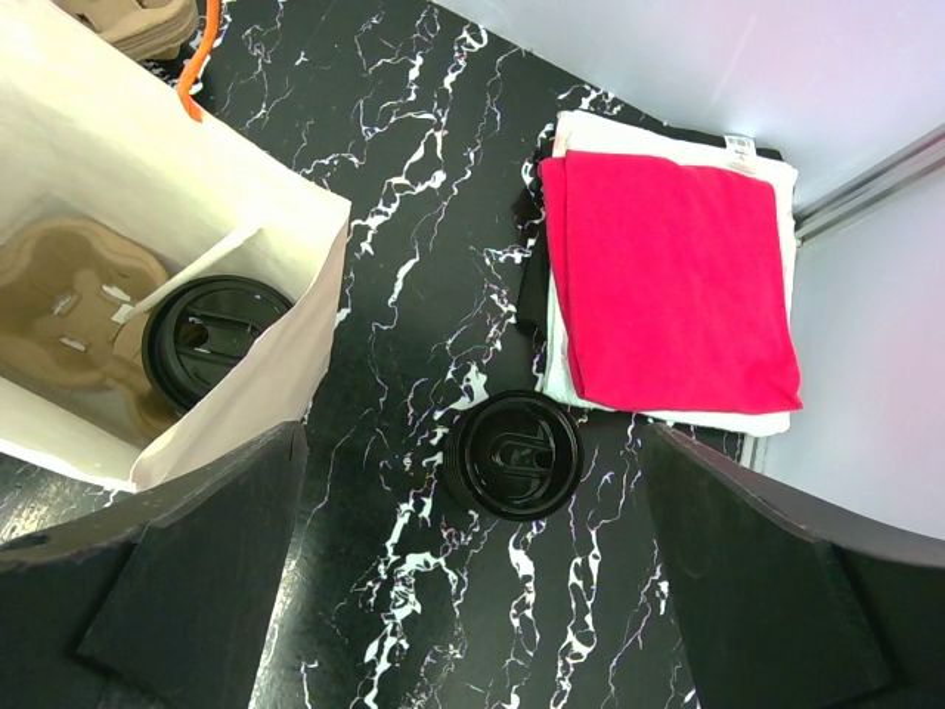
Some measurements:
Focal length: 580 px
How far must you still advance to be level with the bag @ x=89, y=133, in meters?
0.164 m
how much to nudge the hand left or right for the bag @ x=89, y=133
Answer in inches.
Left 6.8 in
